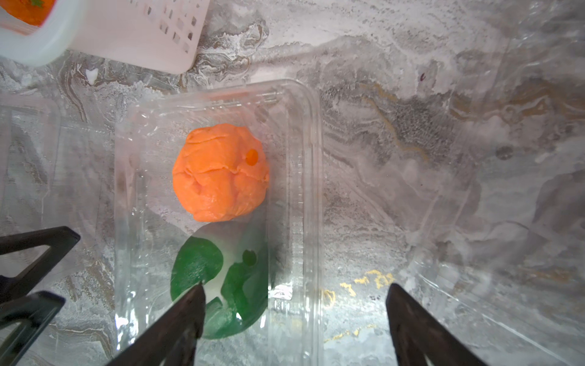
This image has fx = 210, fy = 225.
end effector lateral offset to the orange fruit @ (221, 174) ... left: 44 mm
end effector lateral offset to the green fruit @ (192, 266) ... left: 64 mm
forward gripper travel left to the green fruit @ (192, 266) ... 30 mm
the orange fruit @ (221, 174) vertical misalignment, end effector frame ... up: 35 mm
the orange fruit @ (221, 174) along-axis offset from the jaw tips ... 49 mm
